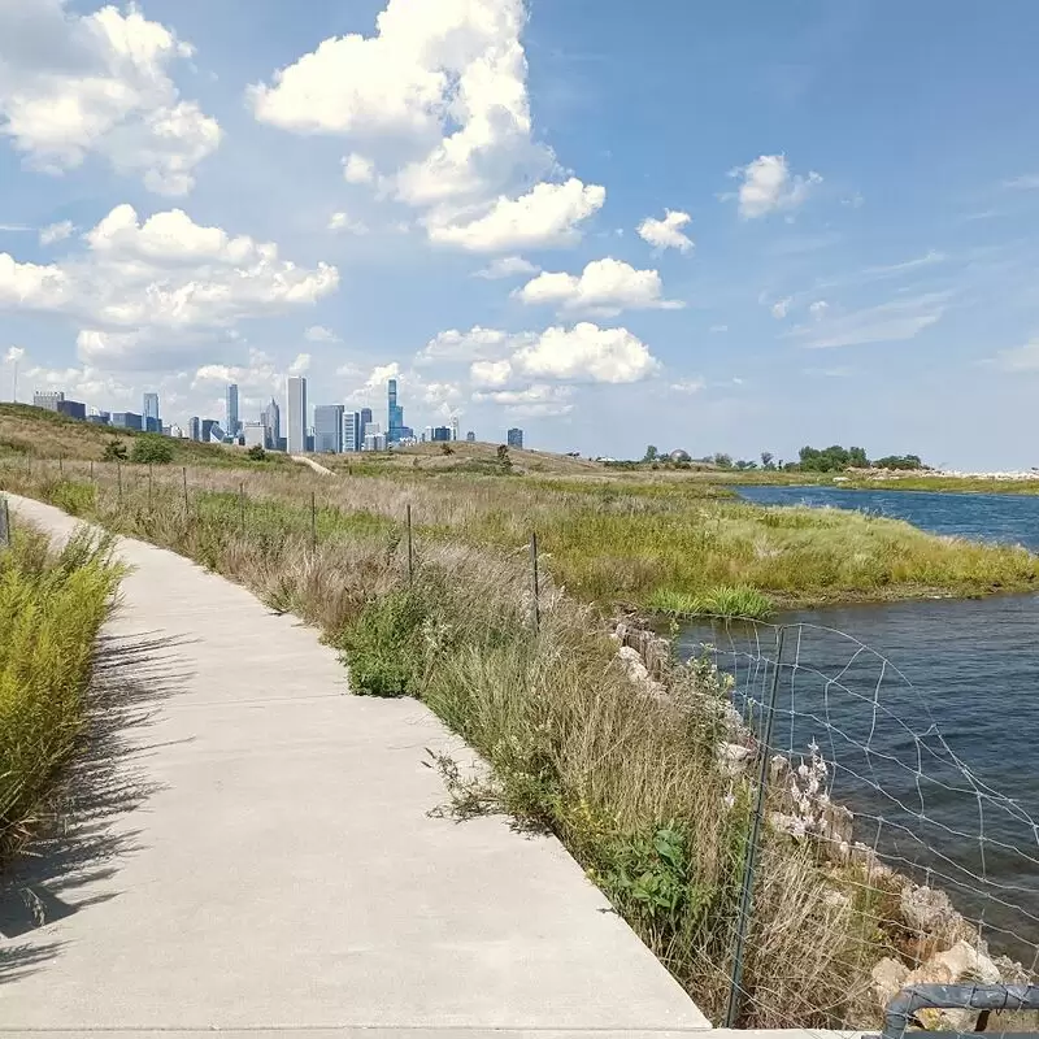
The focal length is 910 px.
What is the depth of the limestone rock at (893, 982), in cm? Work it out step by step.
Opposite edges: (909, 969), (878, 1003)
True size ≈ 22.4 cm
Size in the image = sqrt((909 - 878)^2 + (1003 - 969)^2) = 46 px
Depth = focal length * true size / size in the image = 910 * 22.4 / 46 = 443.1 cm
